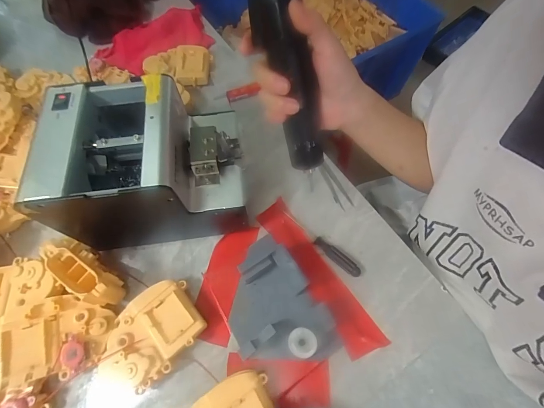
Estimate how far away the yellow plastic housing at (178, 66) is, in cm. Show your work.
Edge pixels: (143, 61), (210, 70)
Real span ≈ 10.7 cm
Span in pixels = √((210 − 143)² + (70 − 61)²) = 68 px
Focal length ≈ 300 px
Distance = focal length × real span ÷ span in pixels = 300 × 10.7 ÷ 68 = 47.2 cm
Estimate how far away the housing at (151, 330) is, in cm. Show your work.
Edge pixels: (184, 281), (102, 380)
Real span ≈ 13.1 cm
Span in pixels = √((184 − 102)² + (380 − 281)²) = 129 px
Distance = focal length × real span ÷ span in pixels = 300 × 13.1 ÷ 129 = 30.5 cm
